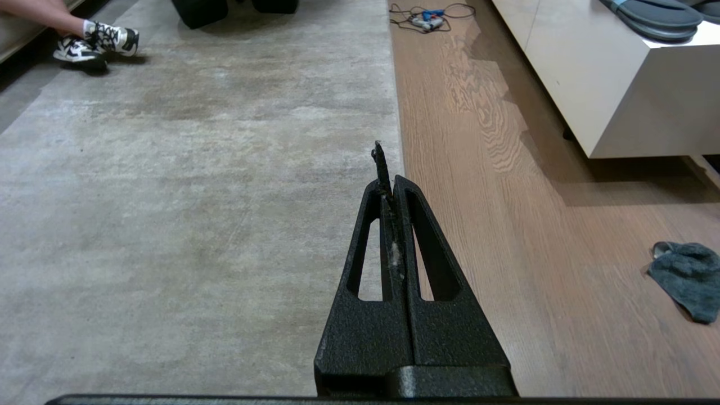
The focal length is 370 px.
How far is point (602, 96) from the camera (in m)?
0.87
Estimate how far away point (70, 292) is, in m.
0.87
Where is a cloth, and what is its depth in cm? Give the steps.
Pixel: (686, 278)
Edges: (683, 243), (683, 309)
Apparent size = 309 − 243 = 66 px
Actual size ≈ 15.1 cm
Depth = focal length × actual size / apparent size = 370 × 15.1 / 66 = 84.7 cm
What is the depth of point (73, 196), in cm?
107.1
